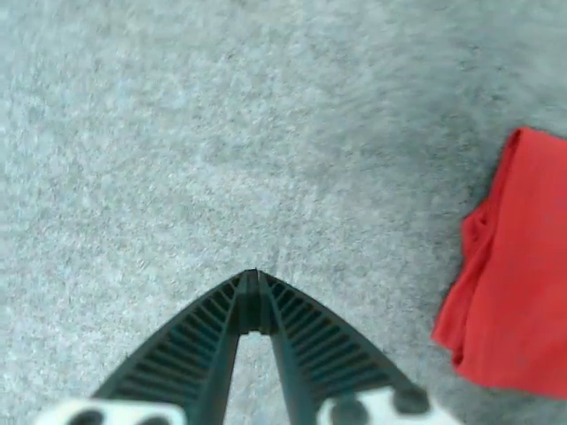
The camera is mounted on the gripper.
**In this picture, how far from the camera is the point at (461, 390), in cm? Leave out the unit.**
26.3

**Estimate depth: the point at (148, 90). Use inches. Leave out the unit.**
10.7

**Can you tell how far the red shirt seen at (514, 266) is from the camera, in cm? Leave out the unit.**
24.6

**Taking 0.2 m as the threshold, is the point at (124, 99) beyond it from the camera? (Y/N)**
Y

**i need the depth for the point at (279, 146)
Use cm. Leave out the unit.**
26.6

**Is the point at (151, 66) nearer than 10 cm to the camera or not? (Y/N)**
N

